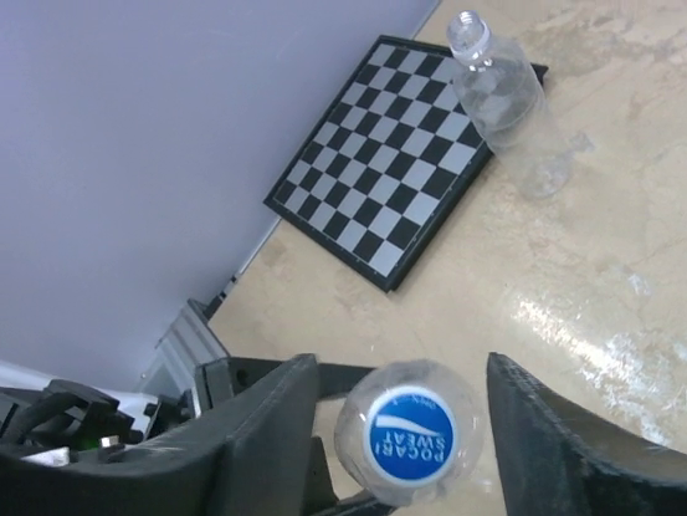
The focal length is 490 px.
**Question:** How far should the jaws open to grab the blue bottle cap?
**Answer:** 3 centimetres

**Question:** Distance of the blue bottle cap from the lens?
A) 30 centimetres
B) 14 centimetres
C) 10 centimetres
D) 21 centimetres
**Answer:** B

